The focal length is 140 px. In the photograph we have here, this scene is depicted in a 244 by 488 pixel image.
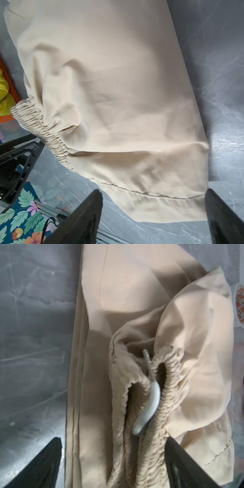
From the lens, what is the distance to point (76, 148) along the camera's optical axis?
195mm

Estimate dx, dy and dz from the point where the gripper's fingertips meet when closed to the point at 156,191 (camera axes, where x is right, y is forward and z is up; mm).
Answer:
(20, 56, -24)

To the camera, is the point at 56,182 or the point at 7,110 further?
the point at 56,182

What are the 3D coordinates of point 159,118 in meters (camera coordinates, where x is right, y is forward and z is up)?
(0.035, 0.120, 0.003)

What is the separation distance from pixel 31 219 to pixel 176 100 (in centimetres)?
86.7

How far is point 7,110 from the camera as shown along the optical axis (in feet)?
1.27

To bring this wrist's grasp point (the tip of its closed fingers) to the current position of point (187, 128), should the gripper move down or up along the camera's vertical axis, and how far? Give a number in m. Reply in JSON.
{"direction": "up", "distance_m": 0.042}

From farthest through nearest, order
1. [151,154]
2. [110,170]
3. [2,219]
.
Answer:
[2,219] → [110,170] → [151,154]

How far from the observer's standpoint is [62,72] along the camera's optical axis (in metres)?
0.16

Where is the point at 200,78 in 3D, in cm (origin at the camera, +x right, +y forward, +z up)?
(7.8, 12.3, 4.1)

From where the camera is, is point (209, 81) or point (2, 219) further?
point (2, 219)

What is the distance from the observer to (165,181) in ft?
0.47

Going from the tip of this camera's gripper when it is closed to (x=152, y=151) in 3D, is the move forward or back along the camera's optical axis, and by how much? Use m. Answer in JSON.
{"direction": "forward", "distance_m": 0.052}

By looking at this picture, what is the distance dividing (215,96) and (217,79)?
15 millimetres

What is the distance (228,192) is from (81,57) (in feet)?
0.70

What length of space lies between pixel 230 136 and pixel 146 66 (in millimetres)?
109

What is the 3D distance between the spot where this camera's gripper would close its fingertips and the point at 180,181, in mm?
58

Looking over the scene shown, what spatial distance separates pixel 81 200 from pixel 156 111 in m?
0.40

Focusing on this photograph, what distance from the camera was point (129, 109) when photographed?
0.420ft

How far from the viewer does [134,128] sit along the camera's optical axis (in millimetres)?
133

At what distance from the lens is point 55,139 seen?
24.3 cm

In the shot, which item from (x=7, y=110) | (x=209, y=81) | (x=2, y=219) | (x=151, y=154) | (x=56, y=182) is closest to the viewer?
(x=209, y=81)

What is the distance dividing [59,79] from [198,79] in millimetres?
148

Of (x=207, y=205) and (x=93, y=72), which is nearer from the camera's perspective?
(x=207, y=205)

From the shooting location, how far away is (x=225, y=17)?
95 millimetres

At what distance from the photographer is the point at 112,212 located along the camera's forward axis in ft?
1.11

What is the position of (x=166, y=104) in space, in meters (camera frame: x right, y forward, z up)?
(0.041, 0.116, 0.015)
